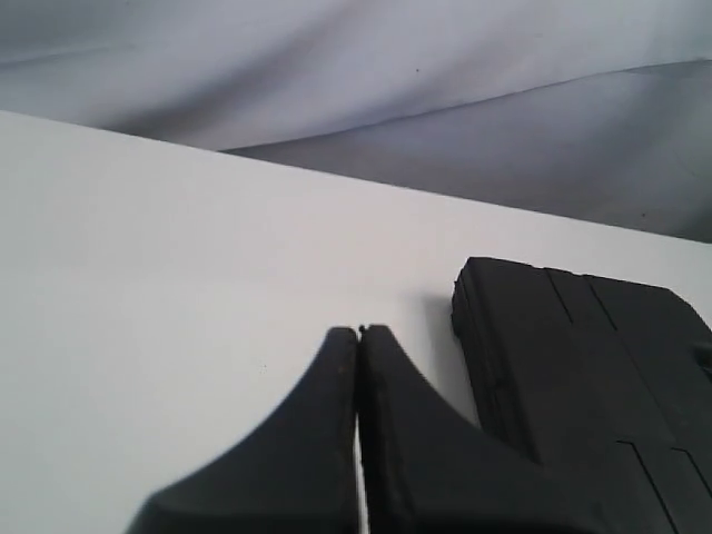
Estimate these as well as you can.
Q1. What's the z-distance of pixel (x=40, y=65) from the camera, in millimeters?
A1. about 815 millimeters

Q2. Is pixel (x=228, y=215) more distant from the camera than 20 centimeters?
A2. yes

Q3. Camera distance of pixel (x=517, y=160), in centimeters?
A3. about 95.3 centimeters

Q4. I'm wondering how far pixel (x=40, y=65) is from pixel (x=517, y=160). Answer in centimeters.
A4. about 76.8 centimeters

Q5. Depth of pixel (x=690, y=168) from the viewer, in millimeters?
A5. about 970 millimeters

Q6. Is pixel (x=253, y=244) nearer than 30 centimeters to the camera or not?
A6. no

